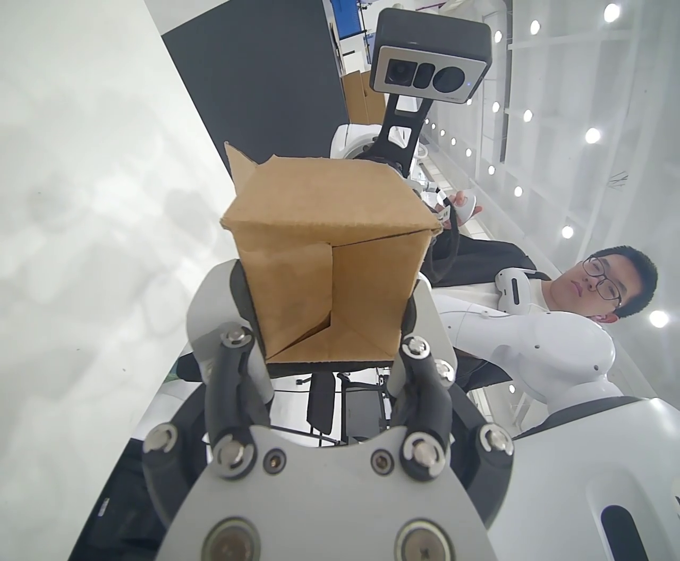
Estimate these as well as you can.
The image puts the surface at (x=499, y=399) at a depth of 444.0 centimetres.
In the depth comparison of the surface at (x=550, y=427) and the carton at (x=329, y=239), the closer one is the carton at (x=329, y=239).
Looking at the surface at (x=501, y=396) and the surface at (x=414, y=52), the one further back is the surface at (x=501, y=396).
The range from the camera to the surface at (x=188, y=152) is 41.6 centimetres.
